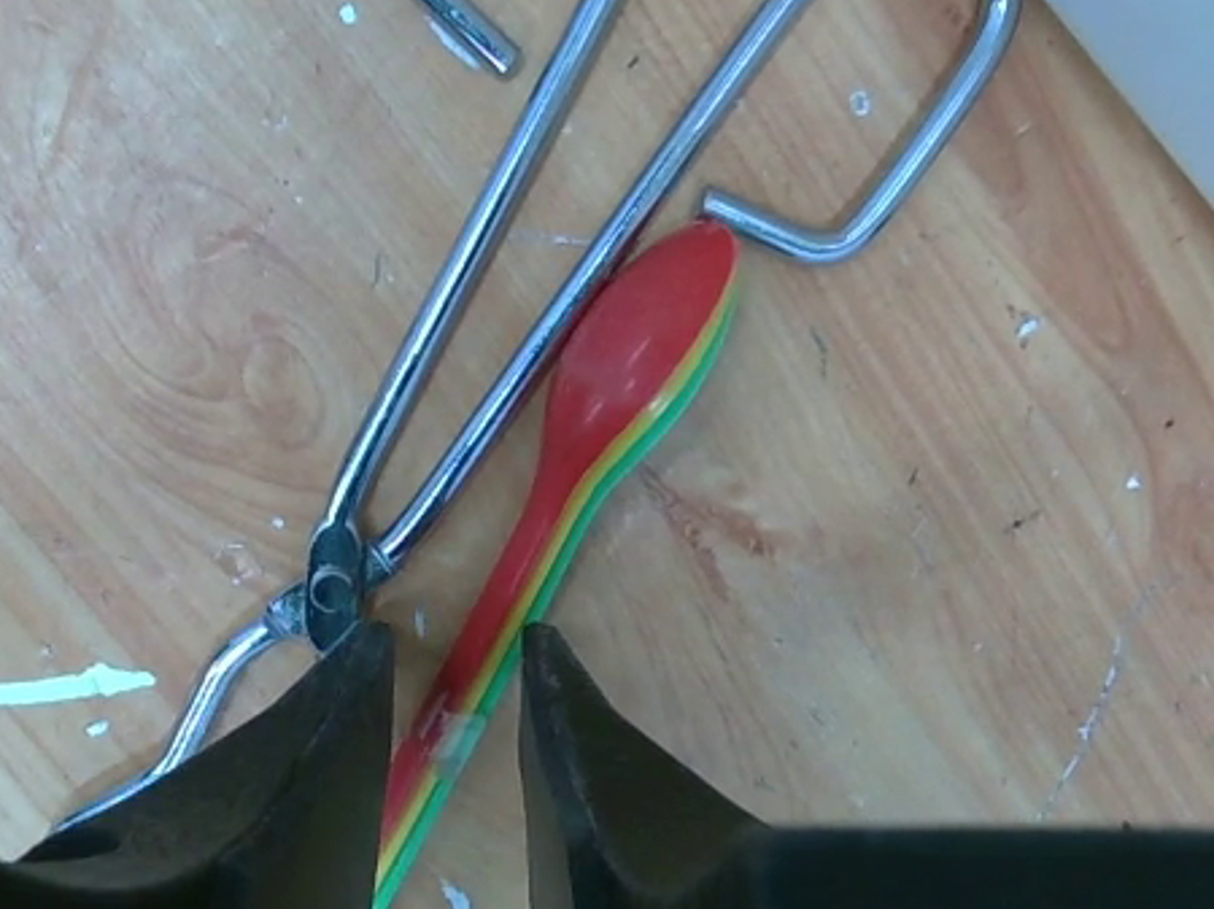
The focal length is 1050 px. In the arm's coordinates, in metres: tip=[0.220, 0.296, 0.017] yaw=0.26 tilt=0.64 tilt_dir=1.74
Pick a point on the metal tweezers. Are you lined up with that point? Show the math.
Metal tweezers: at (319, 608)
Going straight down, the gripper lands at: (453, 649)
Offset right in the picture ≈ -0.018 m
Offset up in the picture ≈ 0.006 m
Picture right, in the arm's axes = (cos(yaw), sin(yaw)) = (cos(0.26), sin(0.26)) = (0.966, 0.257)
Picture up, in the arm's axes = (-sin(yaw), cos(yaw)) = (-0.257, 0.966)
Move = offset right × picture right + offset up × picture up = -0.018 × (0.966, 0.257) + 0.006 × (-0.257, 0.966) = (-0.019, 0.001) m
New position = tip + move = (0.220, 0.296) + (-0.019, 0.001) = (0.201, 0.297) m
Distance to move = √((-0.019)² + 0.001²) = 0.019 m
Lined up (within 0.02 m)? 0.019 < 0.02, so yes
